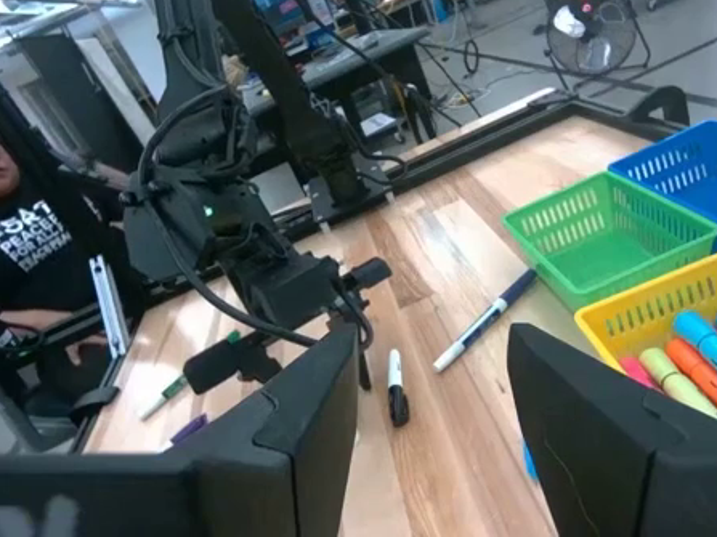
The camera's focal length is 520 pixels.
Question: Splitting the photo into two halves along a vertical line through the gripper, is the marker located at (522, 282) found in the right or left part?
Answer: right

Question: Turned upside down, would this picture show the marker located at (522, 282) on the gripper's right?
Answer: no

